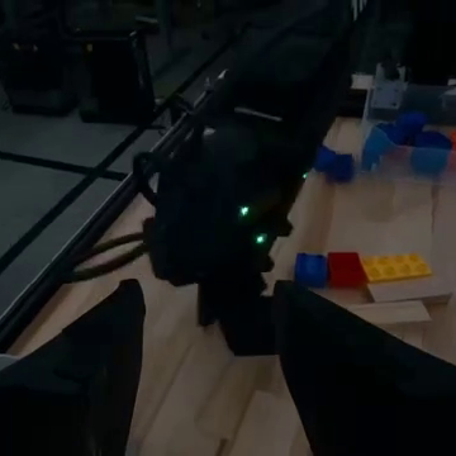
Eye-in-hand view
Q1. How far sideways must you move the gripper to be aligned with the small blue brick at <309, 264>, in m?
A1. Probably 0.132 metres to the right.

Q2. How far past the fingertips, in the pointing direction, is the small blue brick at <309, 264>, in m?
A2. It's 0.307 metres.

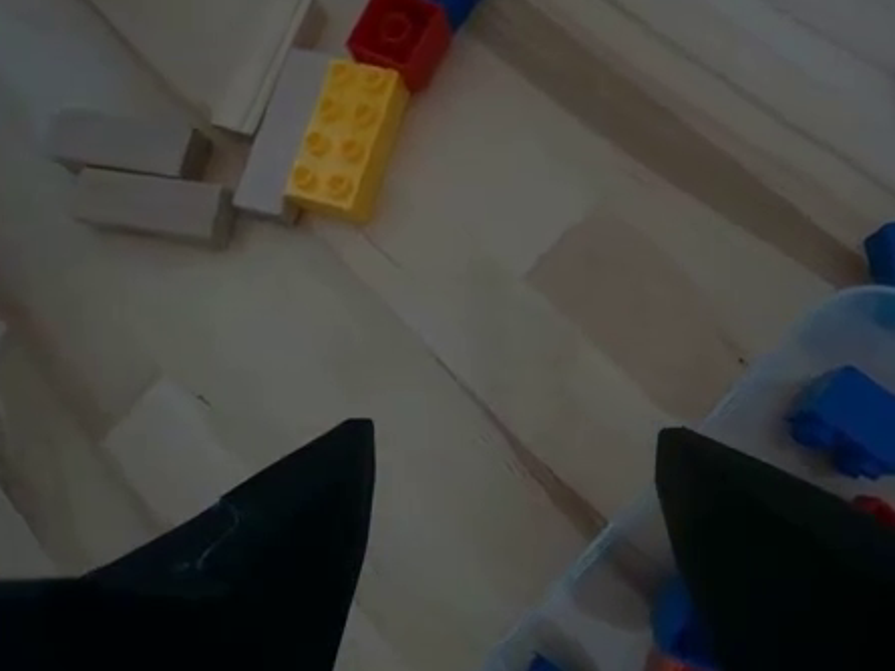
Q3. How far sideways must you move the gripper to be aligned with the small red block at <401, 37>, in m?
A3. Probably 0.036 metres to the left.

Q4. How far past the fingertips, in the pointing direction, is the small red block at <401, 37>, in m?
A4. It's 0.202 metres.

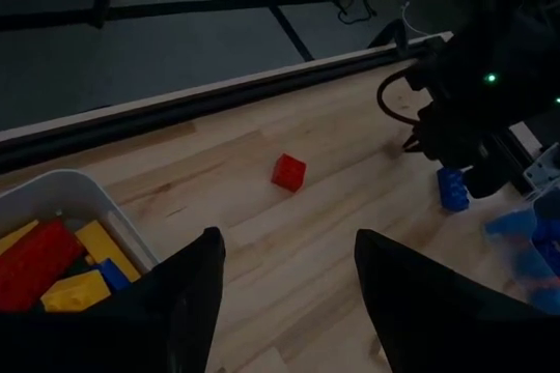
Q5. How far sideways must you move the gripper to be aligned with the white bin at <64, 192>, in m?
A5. Probably 0.159 metres to the left.

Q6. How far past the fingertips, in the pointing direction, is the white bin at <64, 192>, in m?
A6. It's 0.136 metres.

